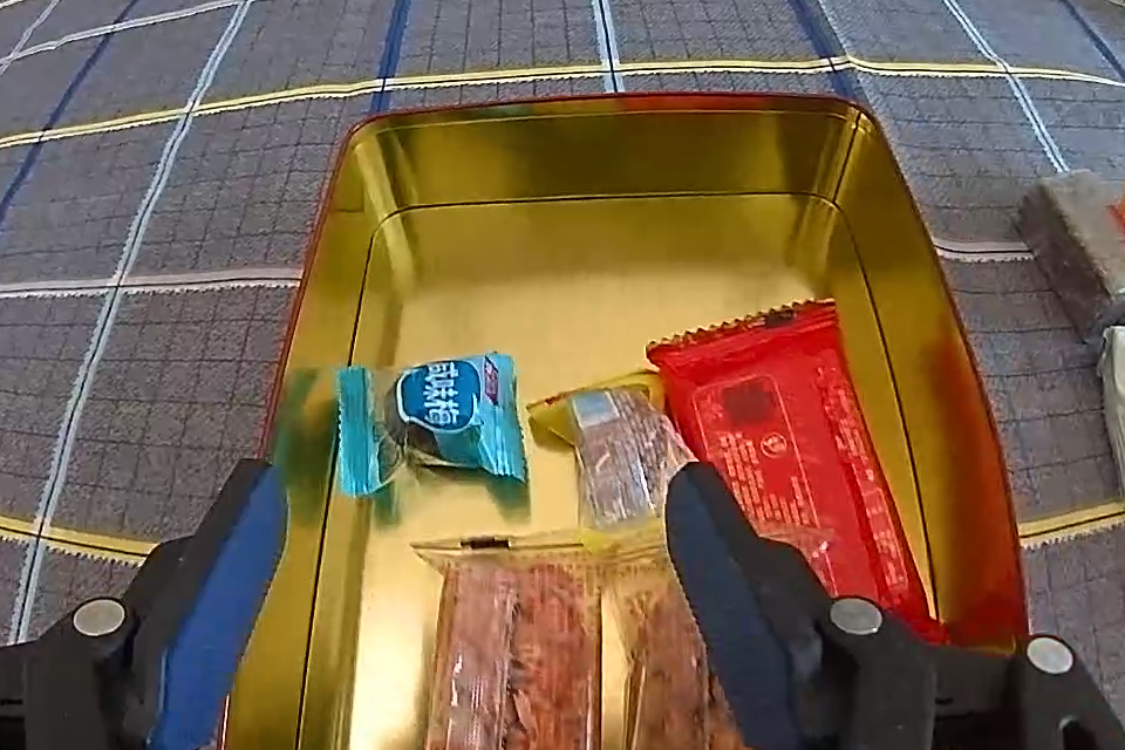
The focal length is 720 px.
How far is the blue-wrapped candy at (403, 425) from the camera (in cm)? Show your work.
Actual size ≈ 5.1 cm
Edges: (337, 432), (517, 415)
Apparent size = sqrt((517 - 337)^2 + (432 - 415)^2) = 181 px
Depth = focal length * actual size / apparent size = 720 * 5.1 / 181 = 20.3 cm
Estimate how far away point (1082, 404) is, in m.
0.181
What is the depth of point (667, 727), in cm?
13.8
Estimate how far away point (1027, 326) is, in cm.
20.3
